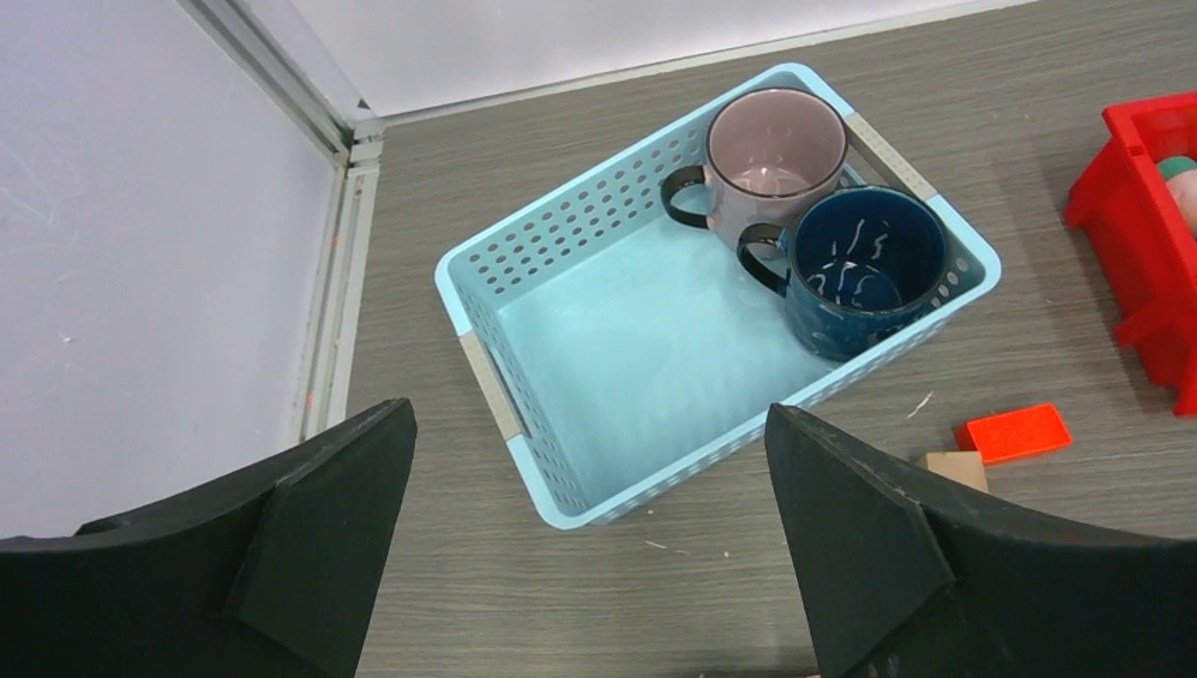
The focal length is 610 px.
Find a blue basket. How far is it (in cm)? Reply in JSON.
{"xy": [565, 226], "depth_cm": 45.0}
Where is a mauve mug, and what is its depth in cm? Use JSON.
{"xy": [774, 141], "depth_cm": 43.0}
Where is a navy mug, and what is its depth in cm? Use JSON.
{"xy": [860, 262], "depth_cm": 42.1}
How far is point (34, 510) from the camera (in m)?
0.34
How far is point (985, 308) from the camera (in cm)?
41.0
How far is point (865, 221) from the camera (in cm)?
38.9
